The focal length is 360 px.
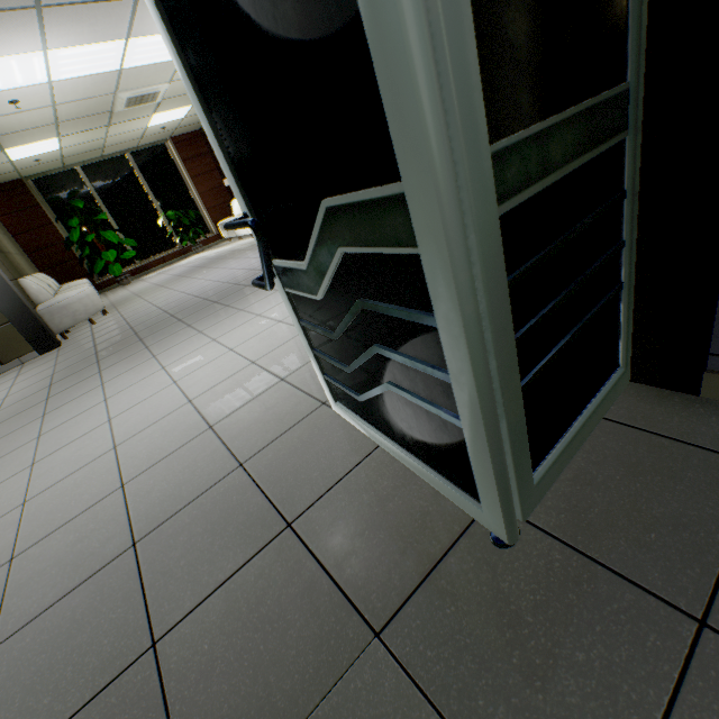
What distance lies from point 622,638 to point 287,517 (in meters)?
1.01

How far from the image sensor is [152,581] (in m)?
1.29

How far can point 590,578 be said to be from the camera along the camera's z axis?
34.5 inches

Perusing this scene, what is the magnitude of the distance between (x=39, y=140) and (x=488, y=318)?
34.0ft

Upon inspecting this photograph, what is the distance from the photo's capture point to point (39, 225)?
9781 millimetres

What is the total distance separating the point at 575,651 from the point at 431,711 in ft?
1.10

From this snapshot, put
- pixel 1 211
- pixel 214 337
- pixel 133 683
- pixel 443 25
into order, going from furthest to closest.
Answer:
pixel 1 211
pixel 214 337
pixel 133 683
pixel 443 25

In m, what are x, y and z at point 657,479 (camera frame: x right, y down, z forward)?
(0.85, 0.34, 1.02)

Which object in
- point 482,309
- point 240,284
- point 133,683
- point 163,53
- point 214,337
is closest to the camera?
point 482,309

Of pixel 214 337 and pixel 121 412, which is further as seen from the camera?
pixel 214 337

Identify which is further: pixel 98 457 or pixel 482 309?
pixel 98 457

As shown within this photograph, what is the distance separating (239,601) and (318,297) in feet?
3.25

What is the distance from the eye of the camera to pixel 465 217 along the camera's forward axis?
0.64 meters

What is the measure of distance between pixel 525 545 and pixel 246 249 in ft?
28.6

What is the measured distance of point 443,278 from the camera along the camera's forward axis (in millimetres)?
639

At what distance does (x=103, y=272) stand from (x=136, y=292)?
381 cm

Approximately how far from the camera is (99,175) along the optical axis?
34.3 ft

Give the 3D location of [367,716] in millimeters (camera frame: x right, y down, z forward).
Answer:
(19, 788, 794)

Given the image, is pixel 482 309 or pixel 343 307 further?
pixel 343 307

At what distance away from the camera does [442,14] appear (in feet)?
1.64

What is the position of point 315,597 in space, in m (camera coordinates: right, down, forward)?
(-0.13, 0.70, 1.05)

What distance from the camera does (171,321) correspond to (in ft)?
15.4

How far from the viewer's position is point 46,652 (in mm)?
1186
